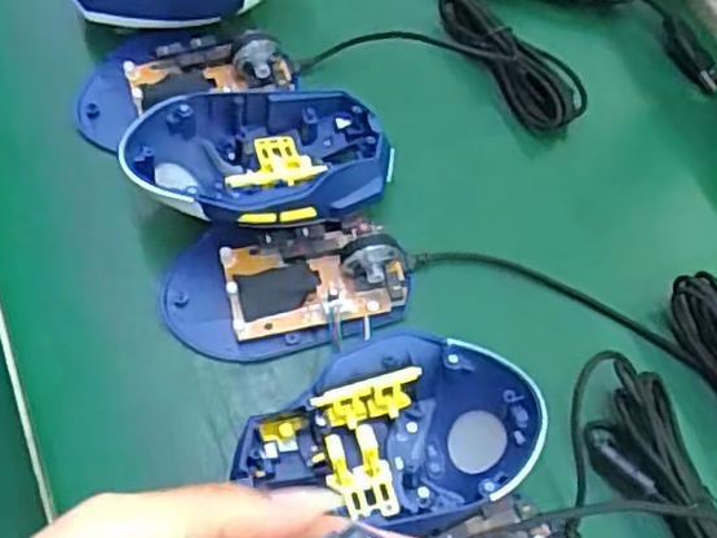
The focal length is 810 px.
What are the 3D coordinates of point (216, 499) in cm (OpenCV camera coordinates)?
(-3.9, 6.4, 22.3)

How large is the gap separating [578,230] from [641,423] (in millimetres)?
190

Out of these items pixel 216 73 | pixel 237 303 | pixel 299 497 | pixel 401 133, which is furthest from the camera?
pixel 401 133

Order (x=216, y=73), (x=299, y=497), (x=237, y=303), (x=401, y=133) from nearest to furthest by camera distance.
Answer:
(x=299, y=497) → (x=237, y=303) → (x=216, y=73) → (x=401, y=133)

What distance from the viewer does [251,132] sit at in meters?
0.392

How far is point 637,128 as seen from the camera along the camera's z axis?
0.461 meters

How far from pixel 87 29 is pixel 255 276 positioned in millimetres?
171

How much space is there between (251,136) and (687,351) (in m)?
0.224

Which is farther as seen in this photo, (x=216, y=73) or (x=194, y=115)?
(x=216, y=73)

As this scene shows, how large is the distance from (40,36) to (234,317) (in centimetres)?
21.0

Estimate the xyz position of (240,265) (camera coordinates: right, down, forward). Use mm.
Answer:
(-53, -1, 365)

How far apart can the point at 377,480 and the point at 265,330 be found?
8.3cm

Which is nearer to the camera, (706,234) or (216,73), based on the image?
(216,73)

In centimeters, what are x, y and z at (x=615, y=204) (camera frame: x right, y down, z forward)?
(15.4, -3.8, 48.8)

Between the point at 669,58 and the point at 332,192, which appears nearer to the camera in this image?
the point at 332,192

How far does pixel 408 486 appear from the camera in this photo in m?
0.321

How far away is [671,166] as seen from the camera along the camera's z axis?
1.518ft

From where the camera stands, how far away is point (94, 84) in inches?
16.40

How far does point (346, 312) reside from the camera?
0.356m

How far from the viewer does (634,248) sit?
49.0 centimetres

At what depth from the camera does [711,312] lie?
0.352 meters

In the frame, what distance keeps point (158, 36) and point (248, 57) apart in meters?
0.056

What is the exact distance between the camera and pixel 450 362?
32.8 cm
